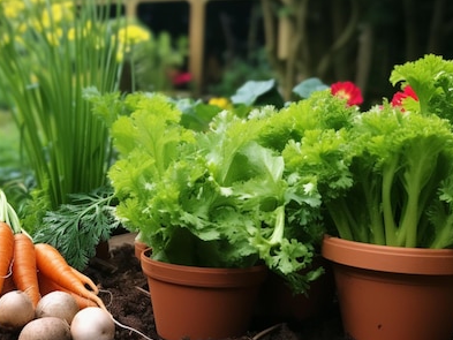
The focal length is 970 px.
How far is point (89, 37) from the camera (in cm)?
145.9
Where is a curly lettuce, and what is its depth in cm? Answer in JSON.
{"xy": [205, 190], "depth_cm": 99.5}
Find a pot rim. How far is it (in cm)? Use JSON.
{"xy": [400, 257], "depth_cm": 92.1}
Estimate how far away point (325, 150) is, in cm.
96.3
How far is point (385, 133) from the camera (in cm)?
94.0
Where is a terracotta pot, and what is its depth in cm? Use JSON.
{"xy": [201, 299], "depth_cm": 100.6}
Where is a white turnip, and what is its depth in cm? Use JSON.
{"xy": [57, 306], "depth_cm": 110.2}
